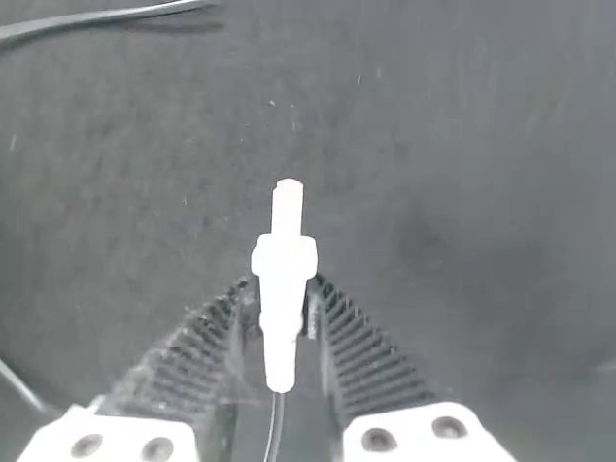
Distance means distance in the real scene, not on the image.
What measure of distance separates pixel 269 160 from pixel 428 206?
9.2 centimetres

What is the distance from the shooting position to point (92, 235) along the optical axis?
0.214m

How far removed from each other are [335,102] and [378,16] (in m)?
0.051

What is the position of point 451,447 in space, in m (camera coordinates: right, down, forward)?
(0.024, 0.036, 0.075)

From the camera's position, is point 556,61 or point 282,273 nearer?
point 282,273

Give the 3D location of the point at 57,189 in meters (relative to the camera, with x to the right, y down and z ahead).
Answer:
(-0.120, -0.020, 0.211)

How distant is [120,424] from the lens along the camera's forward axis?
0.245 ft

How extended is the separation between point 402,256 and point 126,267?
145 mm

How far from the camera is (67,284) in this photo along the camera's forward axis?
0.213 m

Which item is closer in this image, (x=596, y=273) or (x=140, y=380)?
(x=140, y=380)

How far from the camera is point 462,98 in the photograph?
24.5 centimetres

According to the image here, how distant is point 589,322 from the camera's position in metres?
0.268

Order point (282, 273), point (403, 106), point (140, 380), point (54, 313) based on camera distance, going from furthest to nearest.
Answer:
1. point (403, 106)
2. point (54, 313)
3. point (282, 273)
4. point (140, 380)

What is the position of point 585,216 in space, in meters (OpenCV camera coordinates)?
(0.164, -0.008, 0.265)

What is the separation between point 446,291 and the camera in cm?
25.1

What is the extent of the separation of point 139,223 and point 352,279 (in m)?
0.114

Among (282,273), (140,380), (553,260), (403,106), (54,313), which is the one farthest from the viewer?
(553,260)

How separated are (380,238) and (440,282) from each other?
44mm

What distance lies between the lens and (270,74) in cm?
22.7

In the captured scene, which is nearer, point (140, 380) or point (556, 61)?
point (140, 380)

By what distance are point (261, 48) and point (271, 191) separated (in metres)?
0.074

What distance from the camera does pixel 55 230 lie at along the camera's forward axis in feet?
0.692

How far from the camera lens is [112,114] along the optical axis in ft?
0.702
